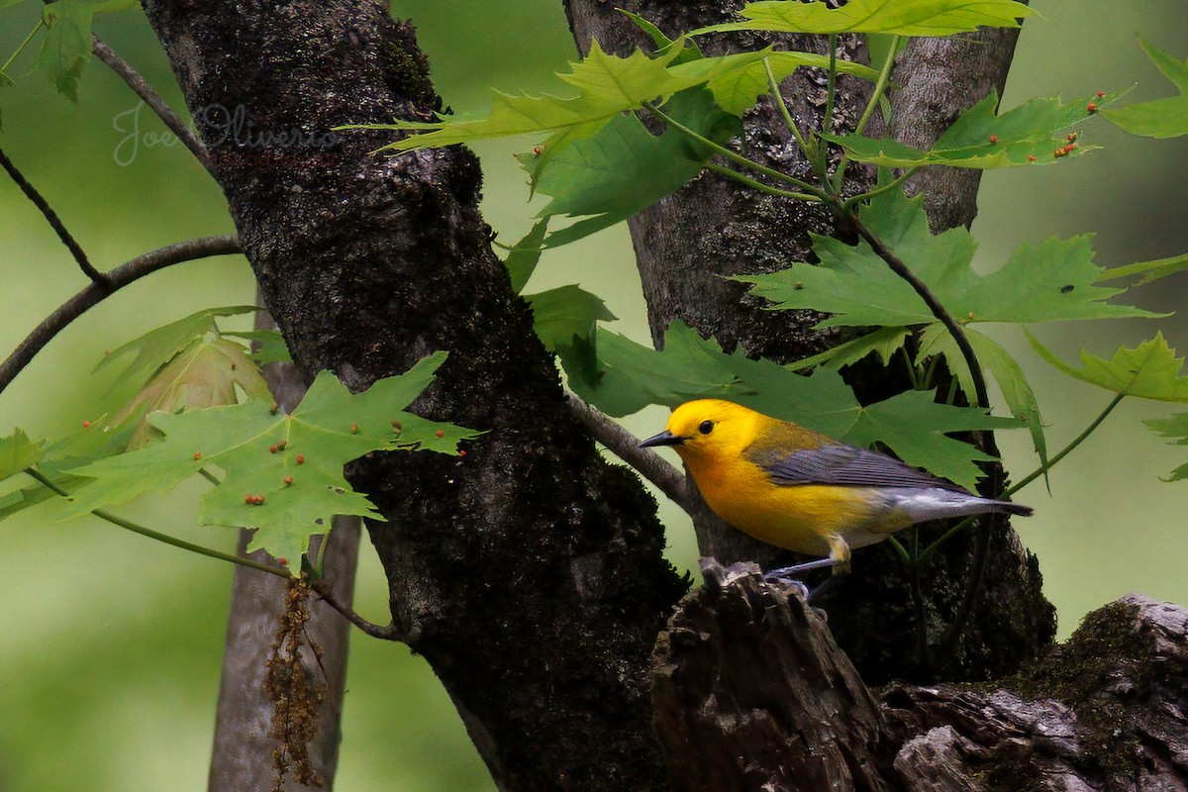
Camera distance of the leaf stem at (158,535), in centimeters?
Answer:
47.8
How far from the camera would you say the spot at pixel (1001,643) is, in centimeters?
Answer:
52.5
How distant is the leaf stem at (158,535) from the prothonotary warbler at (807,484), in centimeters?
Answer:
22.0
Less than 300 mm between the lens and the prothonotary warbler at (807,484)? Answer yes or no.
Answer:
no
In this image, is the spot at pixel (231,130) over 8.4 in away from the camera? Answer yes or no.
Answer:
yes
